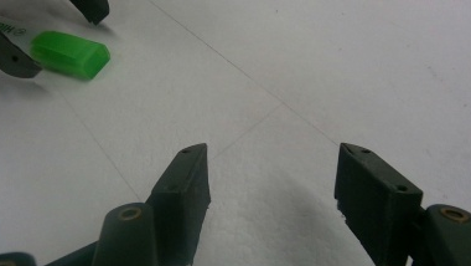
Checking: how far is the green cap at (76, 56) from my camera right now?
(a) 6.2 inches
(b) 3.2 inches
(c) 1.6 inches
a
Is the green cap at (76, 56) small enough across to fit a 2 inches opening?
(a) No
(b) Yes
b
